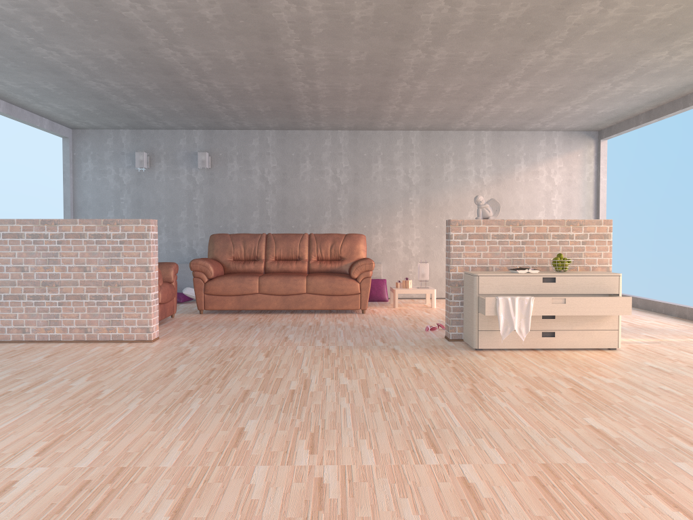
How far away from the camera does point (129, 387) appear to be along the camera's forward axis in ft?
11.8

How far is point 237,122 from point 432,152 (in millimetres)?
2836

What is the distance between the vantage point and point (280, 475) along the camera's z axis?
2.25 metres

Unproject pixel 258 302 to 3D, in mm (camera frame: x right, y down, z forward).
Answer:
(-1040, 506, 7070)

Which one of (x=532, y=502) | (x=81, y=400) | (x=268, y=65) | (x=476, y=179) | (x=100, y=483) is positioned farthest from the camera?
(x=476, y=179)

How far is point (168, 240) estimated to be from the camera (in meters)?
8.75

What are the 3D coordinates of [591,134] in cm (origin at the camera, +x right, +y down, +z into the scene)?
(360, -185, 883)

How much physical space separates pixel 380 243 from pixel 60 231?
15.5 ft

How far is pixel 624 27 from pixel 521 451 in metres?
3.50

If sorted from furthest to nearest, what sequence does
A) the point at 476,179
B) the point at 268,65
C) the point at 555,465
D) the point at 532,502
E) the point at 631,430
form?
the point at 476,179
the point at 268,65
the point at 631,430
the point at 555,465
the point at 532,502

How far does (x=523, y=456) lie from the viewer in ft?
8.03

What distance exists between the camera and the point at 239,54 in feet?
16.9

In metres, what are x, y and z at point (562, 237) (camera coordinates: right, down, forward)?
(1.87, -0.20, 5.19)

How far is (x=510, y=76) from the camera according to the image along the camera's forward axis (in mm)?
5863

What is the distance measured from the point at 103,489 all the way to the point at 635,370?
3.40 meters

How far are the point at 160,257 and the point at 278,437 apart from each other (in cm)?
659

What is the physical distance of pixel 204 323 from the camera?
6.28 meters

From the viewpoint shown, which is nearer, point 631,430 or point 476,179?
point 631,430

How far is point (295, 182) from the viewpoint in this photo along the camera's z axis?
876 cm

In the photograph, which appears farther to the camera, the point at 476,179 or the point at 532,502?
the point at 476,179

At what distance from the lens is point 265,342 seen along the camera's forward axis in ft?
16.9

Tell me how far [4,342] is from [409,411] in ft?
12.6

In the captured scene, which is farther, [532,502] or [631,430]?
[631,430]
